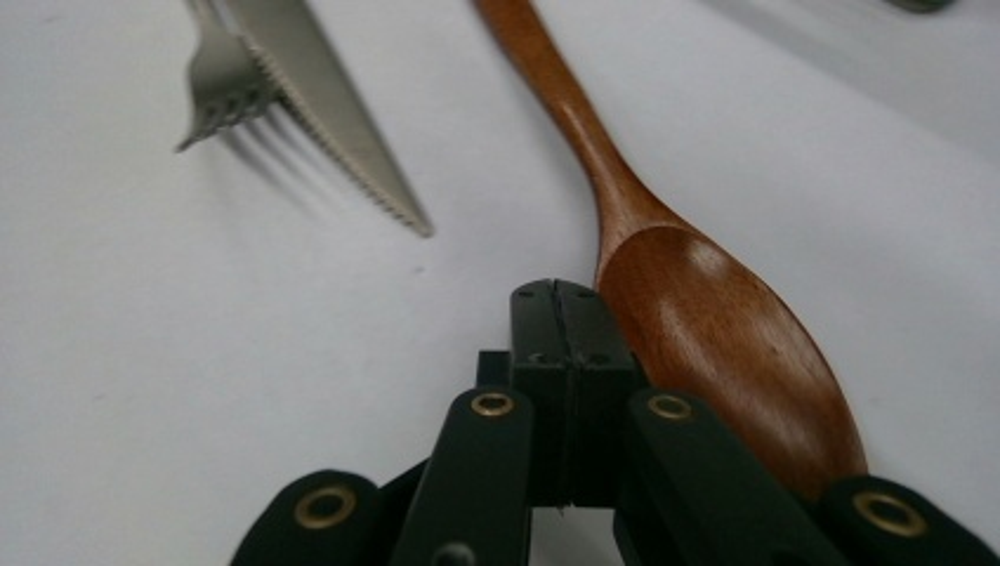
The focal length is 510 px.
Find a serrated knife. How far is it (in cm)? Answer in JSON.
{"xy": [279, 27], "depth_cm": 14.3}
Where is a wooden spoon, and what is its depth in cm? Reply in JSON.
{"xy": [722, 347], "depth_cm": 8.8}
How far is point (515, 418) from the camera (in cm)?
6.7
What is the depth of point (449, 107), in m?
0.14
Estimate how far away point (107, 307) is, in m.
0.12
